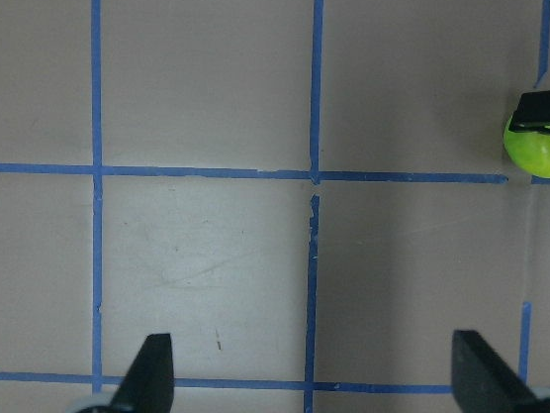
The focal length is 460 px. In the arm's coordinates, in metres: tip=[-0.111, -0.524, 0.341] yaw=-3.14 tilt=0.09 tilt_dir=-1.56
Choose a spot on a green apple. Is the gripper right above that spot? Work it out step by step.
Green apple: pixel (544, 155)
Going straight down, the gripper lands at: (288, 222)
Error right in the image ≈ 0.247 m
Error up in the image ≈ 0.068 m
Image right, in the arm's axes = (cos(yaw), sin(yaw)) = (cos(-3.14), sin(-3.14)) = (-1.000, -0.002)
Image up, in the arm's axes = (-sin(yaw), cos(yaw)) = (0.002, -1.000)
Move = error right × image right + error up × image up = 0.247 × (-1.000, -0.002) + 0.068 × (0.002, -1.000) = (-0.247, -0.068) m
Target = tip + move = (-0.111, -0.524) + (-0.247, -0.068) = (-0.358, -0.592) m
Length of the move = √((-0.247)² + (-0.068)²) = 0.256 m
Lined up (within 0.02 m)? 0.256 ≥ 0.02, so no
